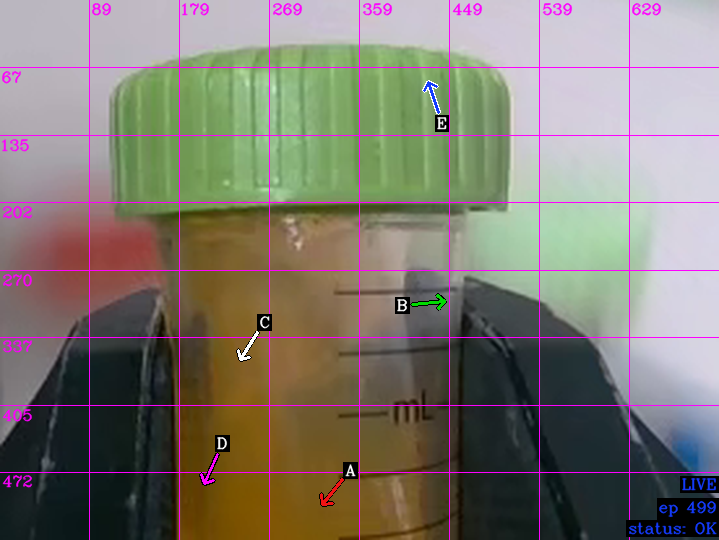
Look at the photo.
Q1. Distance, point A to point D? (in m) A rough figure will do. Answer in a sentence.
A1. From point A to point D it is 0.01 metres.

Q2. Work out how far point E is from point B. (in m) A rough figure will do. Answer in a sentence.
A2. The vector from point E to point B has a length of 0.02 metres.

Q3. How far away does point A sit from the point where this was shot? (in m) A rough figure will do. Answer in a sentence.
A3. The distance from the camera to point A comes out to 0.08 metres.

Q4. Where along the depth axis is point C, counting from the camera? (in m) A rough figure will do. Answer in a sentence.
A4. Point C has a depth from the camera of 0.08 metres.

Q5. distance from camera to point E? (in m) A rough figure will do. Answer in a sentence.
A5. The estimated depth of point E from the camera is 0.08 metres.

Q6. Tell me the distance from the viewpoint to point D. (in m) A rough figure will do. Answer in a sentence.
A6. Seen from the camera, point D lies at a depth of 0.09 metres.

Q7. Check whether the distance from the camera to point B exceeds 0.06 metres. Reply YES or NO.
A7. YES.

